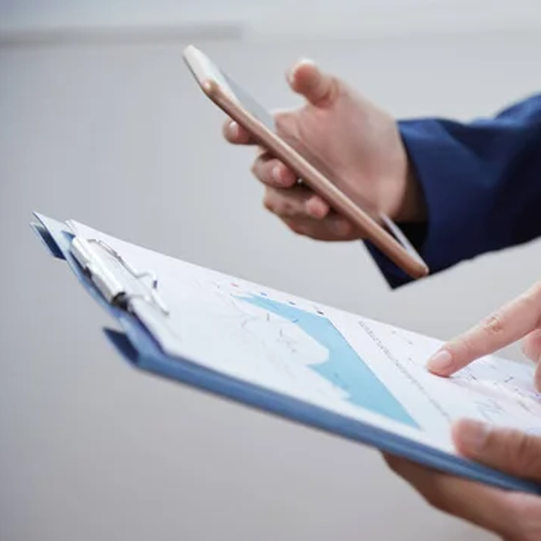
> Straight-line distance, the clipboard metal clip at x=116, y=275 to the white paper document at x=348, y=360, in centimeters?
About 10.3cm
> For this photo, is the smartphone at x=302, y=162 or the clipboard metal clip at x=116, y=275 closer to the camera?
The clipboard metal clip
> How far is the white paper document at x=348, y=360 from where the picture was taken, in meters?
About 0.524m
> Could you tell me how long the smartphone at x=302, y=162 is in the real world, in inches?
About 6.5in
